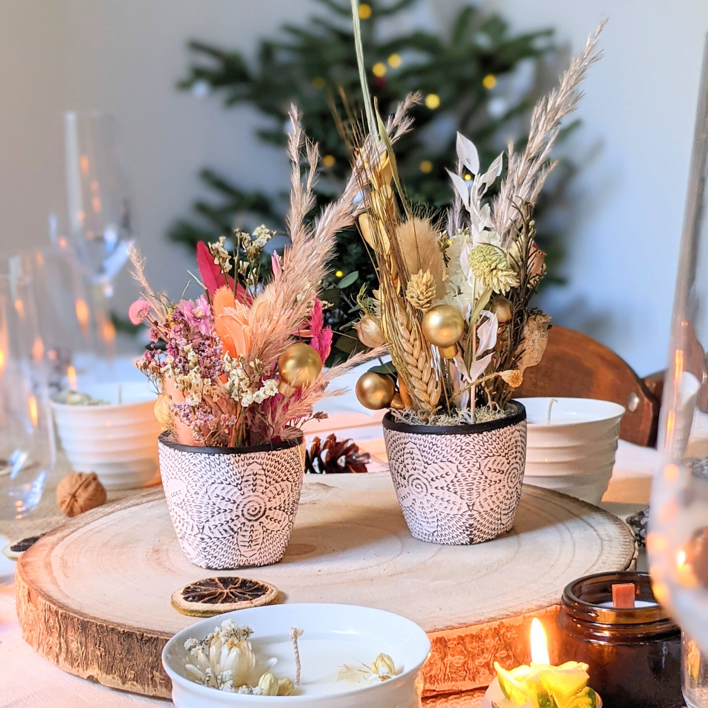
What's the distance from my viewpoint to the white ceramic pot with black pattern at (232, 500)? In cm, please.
70.0cm or so.

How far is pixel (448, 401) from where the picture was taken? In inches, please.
Its depth is about 29.2in.

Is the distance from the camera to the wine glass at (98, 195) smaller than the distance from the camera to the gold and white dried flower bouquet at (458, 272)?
no

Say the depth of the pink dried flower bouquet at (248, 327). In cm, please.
It's about 68.3cm away.

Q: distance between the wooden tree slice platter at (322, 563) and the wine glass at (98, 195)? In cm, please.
The distance is about 77.3cm.

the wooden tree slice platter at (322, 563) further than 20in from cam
yes

